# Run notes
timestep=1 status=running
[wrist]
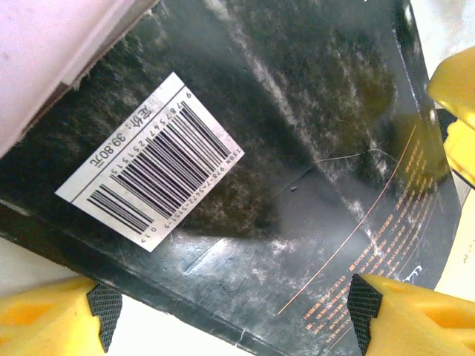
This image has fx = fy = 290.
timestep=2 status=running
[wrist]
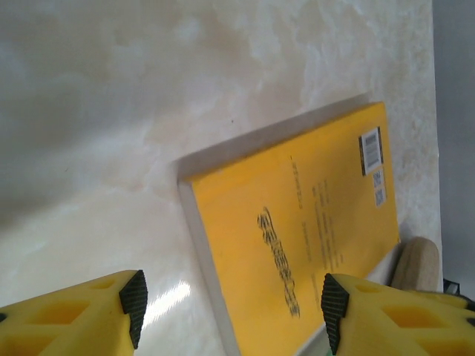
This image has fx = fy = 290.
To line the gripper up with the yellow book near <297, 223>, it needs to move 4.1 centimetres to the right.
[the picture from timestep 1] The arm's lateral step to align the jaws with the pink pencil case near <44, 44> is 4.5 centimetres to the left.
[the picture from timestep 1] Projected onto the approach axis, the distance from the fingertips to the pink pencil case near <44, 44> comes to 0.5 centimetres.
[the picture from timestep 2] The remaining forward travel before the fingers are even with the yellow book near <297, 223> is 9.0 centimetres.
